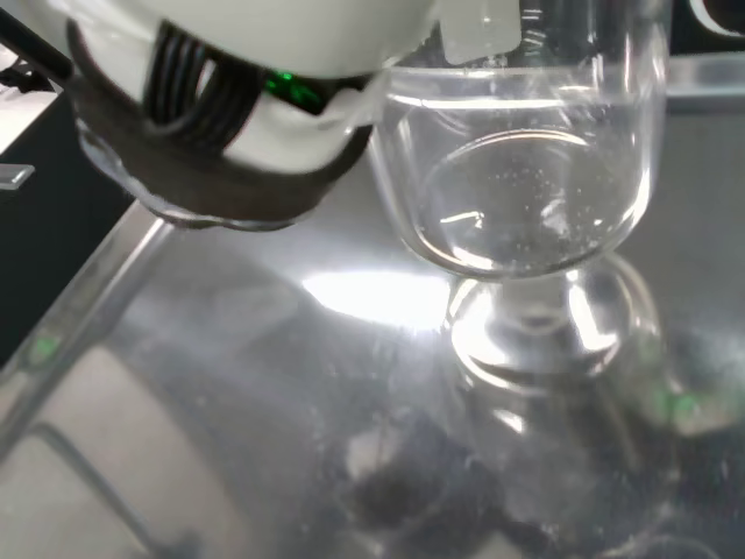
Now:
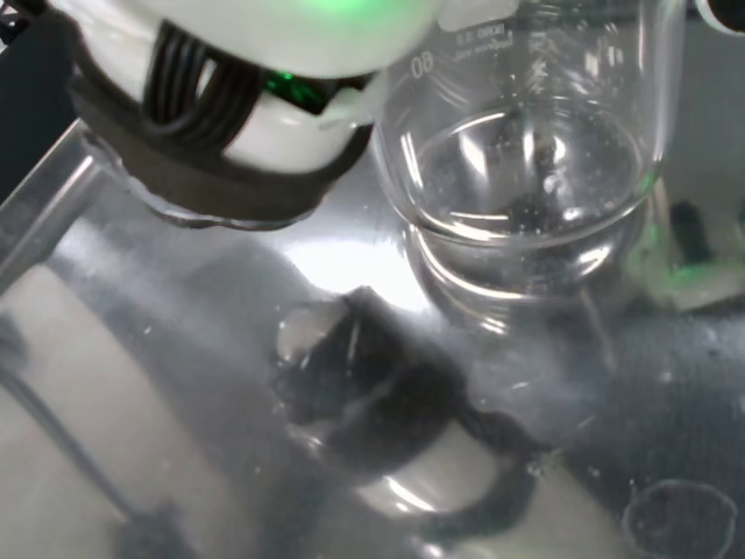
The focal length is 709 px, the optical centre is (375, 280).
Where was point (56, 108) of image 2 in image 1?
[91, 174]
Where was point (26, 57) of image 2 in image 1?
[60, 124]
